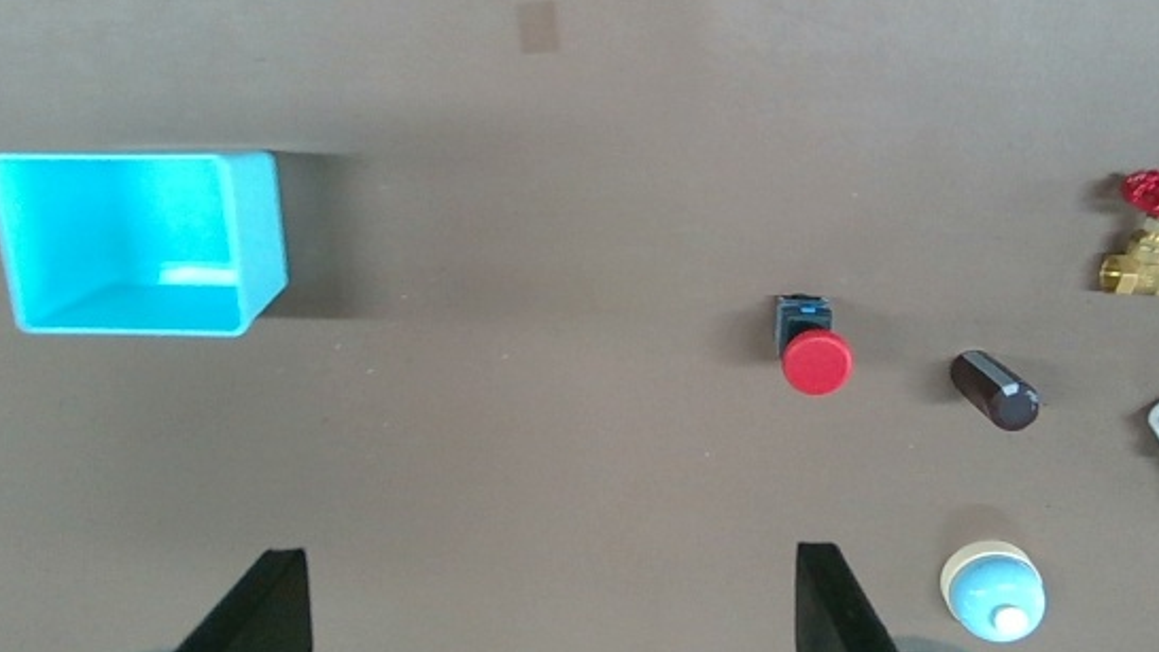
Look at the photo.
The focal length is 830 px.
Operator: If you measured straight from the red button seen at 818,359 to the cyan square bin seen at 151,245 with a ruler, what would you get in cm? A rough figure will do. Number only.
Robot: 44
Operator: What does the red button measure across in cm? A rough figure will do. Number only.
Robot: 4
